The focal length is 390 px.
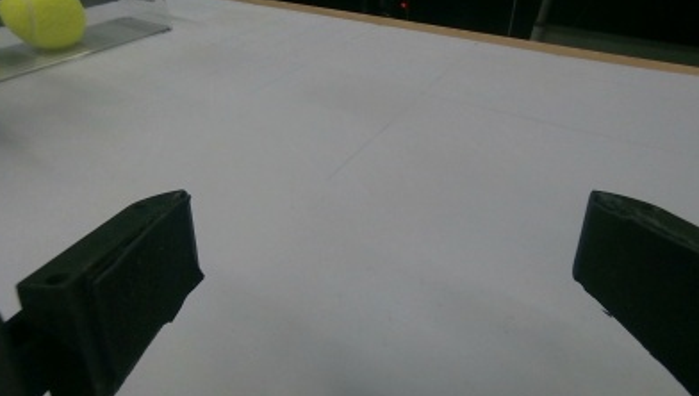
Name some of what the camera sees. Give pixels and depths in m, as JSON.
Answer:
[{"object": "tray", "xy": [109, 34], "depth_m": 0.398}]

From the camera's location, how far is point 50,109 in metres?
0.292

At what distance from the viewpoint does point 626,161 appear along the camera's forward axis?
0.771ft

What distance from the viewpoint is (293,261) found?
6.86 inches

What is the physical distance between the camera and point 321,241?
183mm

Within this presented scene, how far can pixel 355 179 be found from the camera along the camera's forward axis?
22.1 centimetres

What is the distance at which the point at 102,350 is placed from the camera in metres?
0.063

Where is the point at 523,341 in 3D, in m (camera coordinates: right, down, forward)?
(0.065, 0.053, 0.143)

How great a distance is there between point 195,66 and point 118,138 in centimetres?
12.6

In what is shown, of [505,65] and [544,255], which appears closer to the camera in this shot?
[544,255]

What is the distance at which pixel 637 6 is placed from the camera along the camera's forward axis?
1.208 metres

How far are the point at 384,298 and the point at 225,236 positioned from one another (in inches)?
3.24

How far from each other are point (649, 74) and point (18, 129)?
50.4 centimetres

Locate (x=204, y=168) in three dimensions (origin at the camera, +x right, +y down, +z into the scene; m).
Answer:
(-0.087, -0.018, 0.231)

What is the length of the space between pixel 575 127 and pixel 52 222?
32.2cm

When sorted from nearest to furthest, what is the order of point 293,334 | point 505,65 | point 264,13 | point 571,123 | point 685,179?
point 293,334 < point 685,179 < point 571,123 < point 505,65 < point 264,13

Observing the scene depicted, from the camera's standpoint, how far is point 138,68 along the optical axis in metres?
0.354
